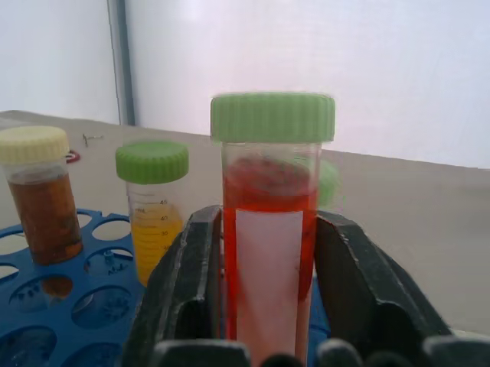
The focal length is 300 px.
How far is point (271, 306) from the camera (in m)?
0.087
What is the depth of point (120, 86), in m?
0.905
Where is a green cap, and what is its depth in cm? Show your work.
Position in the image: (247, 118)
Opposite edges: (210, 117), (334, 117)
Span in the image = 334 − 210 = 124 px
Physical span ≈ 3.2 cm
Depth = focal length × physical span ÷ span in the image = 300 × 3.2 ÷ 124 = 7.7 cm
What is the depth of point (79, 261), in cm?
17.8
